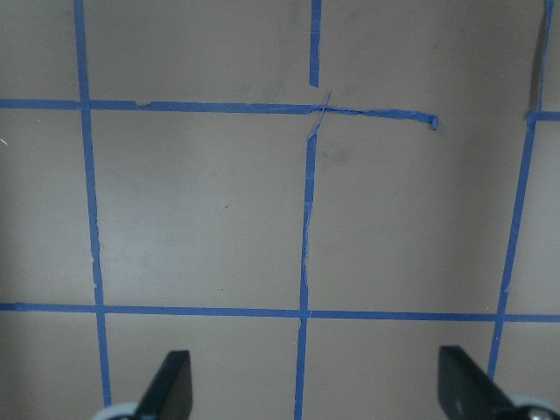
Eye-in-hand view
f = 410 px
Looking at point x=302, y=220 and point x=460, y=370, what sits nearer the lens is point x=460, y=370.
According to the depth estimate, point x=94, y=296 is 19.3 inches from the camera.
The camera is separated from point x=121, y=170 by 17.9 inches.
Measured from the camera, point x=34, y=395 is 20.6 inches away.
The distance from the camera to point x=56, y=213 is 18.4 inches.
